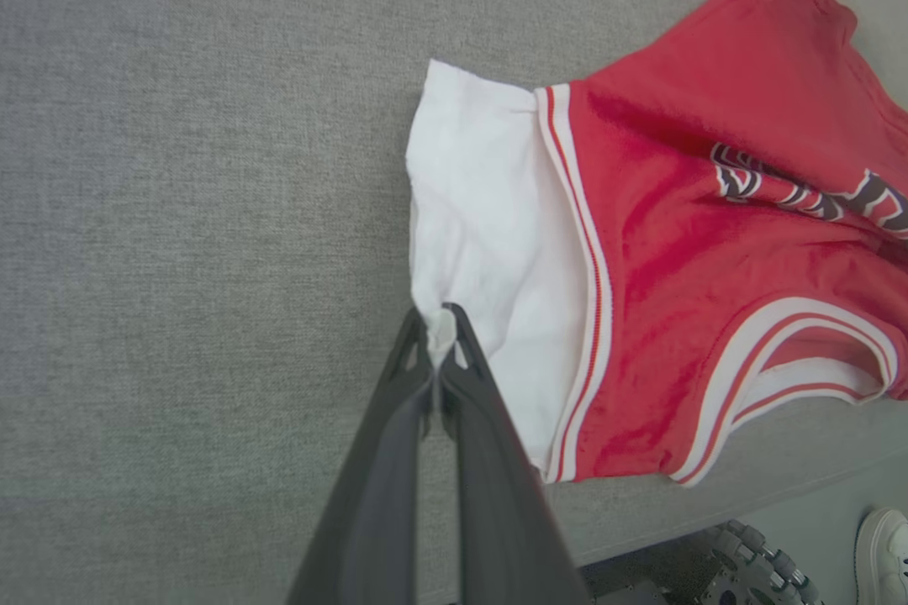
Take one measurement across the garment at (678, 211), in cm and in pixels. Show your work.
Physical size ≈ 19.0 cm
Opposite edges: (642, 51), (728, 433)
Size in pixels = √((728 - 642)² + (433 - 51)²) = 392 px
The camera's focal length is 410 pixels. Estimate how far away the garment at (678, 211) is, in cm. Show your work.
Distance from the camera = focal length × physical size / size in pixels = 410 × 19.0 / 392 = 19.9 cm
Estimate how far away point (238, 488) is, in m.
0.138
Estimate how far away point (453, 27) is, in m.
0.175
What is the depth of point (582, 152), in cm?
17.9
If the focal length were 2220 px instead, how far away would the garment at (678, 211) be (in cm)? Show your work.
Distance from the camera = focal length × physical size / size in pixels = 2220 × 19.0 / 392 = 107.6 cm
